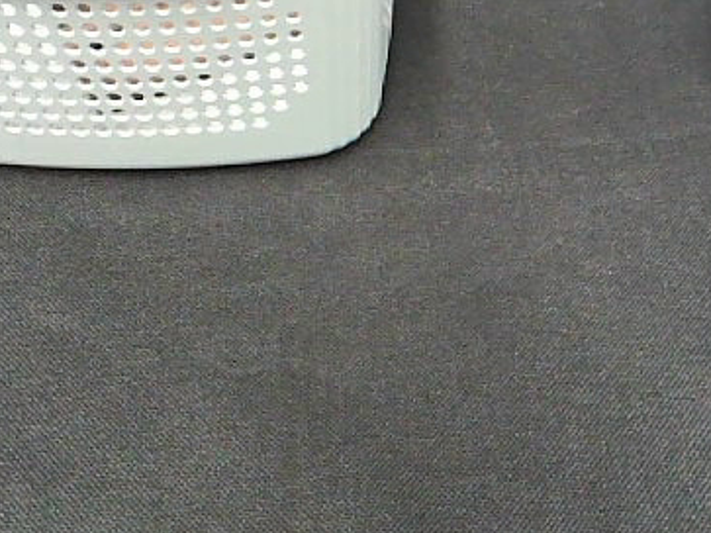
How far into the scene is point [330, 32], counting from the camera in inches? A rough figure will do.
16 inches
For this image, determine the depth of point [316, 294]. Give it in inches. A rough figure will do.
17 inches
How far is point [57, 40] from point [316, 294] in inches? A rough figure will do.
6 inches
